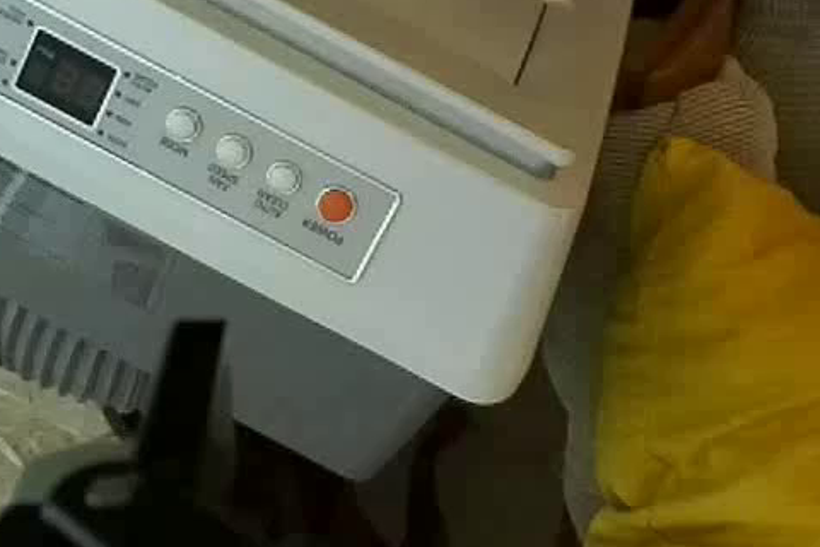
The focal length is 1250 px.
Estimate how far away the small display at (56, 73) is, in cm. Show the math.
Physical span ≈ 3.9 cm
Edges: (26, 58), (104, 97)
Span in the image = √((104 − 26)² + (97 − 58)²) = 87 px
Distance = focal length × physical span ÷ span in the image = 1250 × 3.9 ÷ 87 = 56.0 cm
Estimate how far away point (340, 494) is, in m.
1.292
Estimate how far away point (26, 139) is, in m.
0.580
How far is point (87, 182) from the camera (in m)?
0.583
